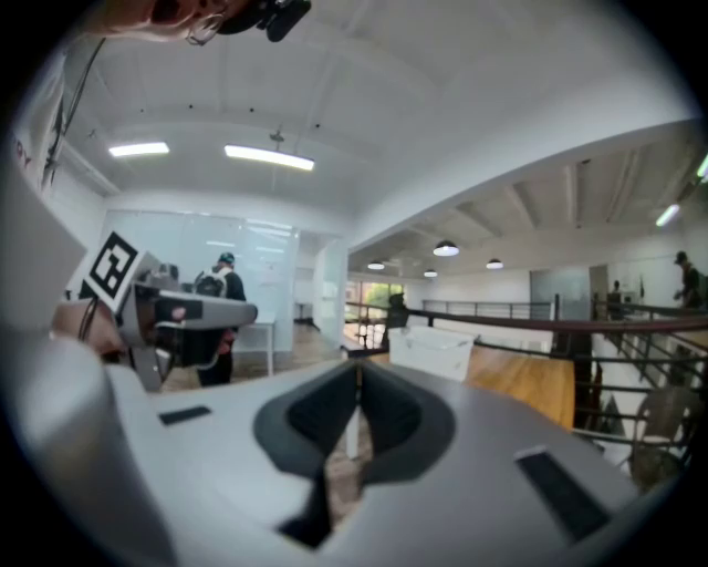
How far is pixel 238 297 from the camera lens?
1.537 metres

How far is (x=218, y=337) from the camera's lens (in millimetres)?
152

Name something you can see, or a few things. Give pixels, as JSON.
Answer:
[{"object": "basket", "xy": [433, 352]}]

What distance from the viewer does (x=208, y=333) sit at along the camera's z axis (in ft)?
0.475
